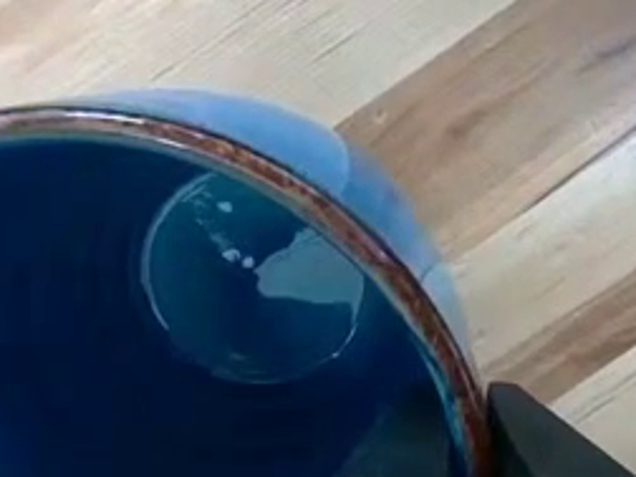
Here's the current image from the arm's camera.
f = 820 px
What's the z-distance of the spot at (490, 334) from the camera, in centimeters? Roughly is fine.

20 cm.

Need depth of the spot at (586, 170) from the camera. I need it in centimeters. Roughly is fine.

20 cm.

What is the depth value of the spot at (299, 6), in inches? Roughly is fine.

8 in.

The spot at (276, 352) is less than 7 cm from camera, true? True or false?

False.

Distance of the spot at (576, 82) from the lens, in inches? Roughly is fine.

8 in.

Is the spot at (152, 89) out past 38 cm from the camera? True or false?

False.

